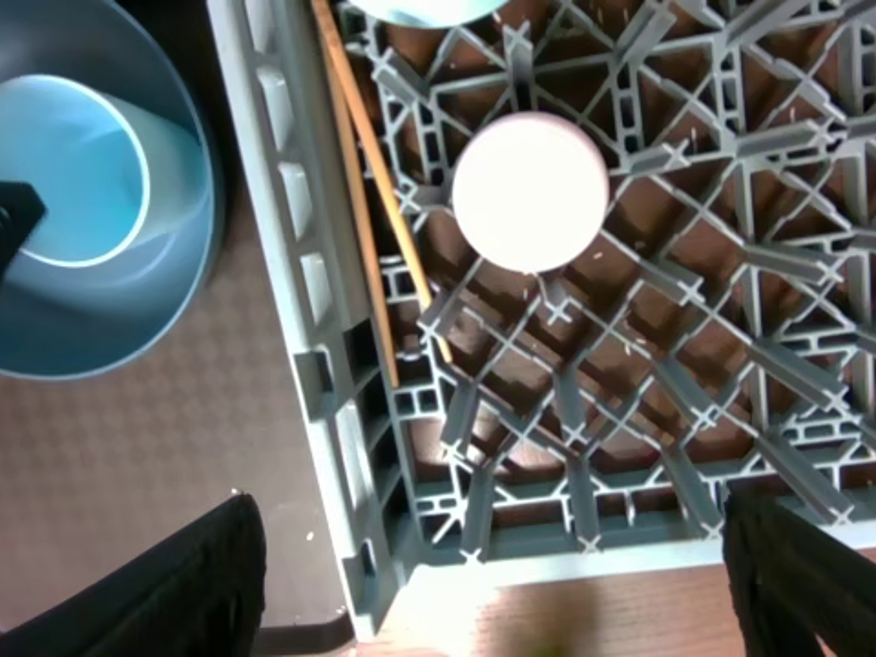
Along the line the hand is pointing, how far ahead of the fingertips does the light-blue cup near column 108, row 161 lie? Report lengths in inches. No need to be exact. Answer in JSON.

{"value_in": 10}

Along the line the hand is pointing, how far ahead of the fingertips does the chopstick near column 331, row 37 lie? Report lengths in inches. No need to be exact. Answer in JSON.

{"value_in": 10}

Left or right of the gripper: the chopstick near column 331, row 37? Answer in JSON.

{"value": "left"}

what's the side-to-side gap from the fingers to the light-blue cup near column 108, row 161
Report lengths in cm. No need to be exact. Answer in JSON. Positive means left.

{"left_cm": 21}

